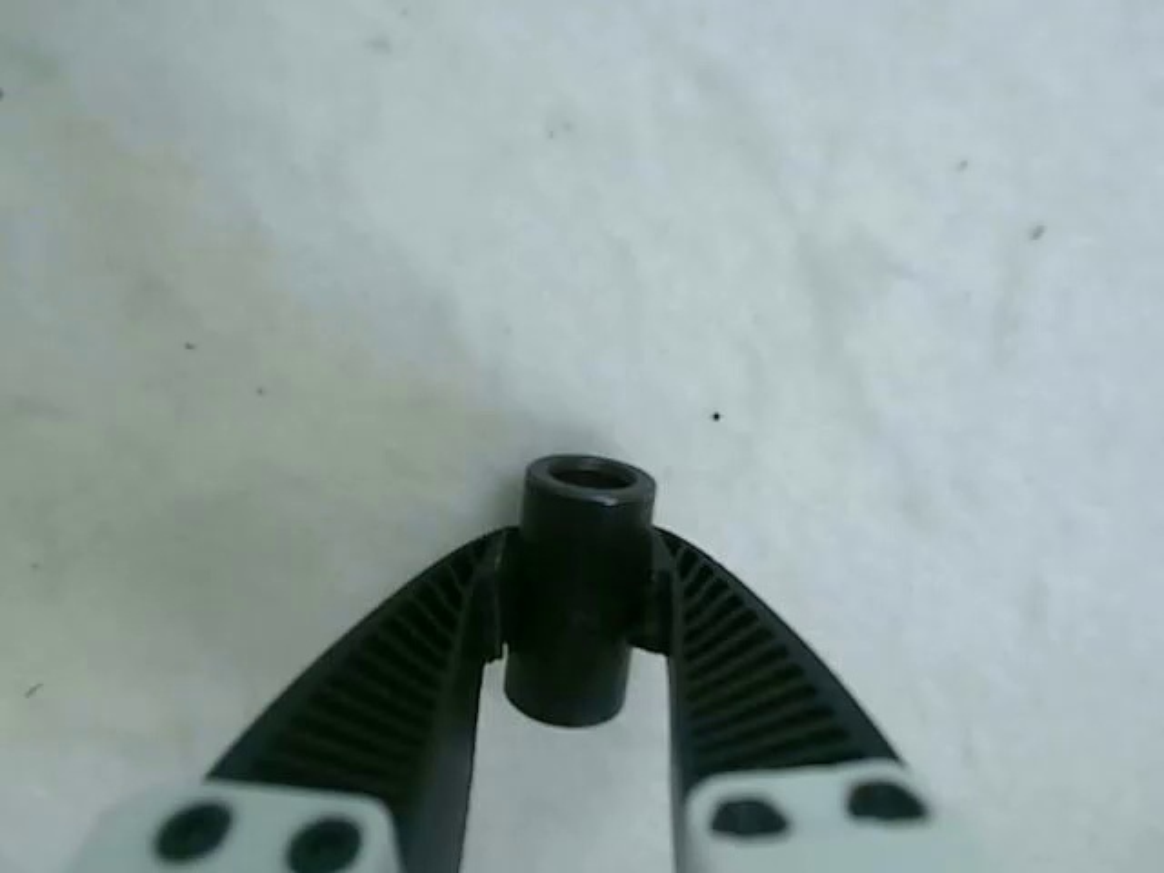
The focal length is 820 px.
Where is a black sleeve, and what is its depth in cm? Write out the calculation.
Position in the image: (579, 637)
Opposite edges: (586, 455), (586, 726)
Apparent size = 726 − 455 = 271 px
Actual size ≈ 3.8 cm
Depth = focal length × actual size ÷ apparent size = 820 × 3.8 ÷ 271 = 11.5 cm
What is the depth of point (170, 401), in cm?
11.6
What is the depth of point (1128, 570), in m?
0.124
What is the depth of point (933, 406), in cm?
11.6
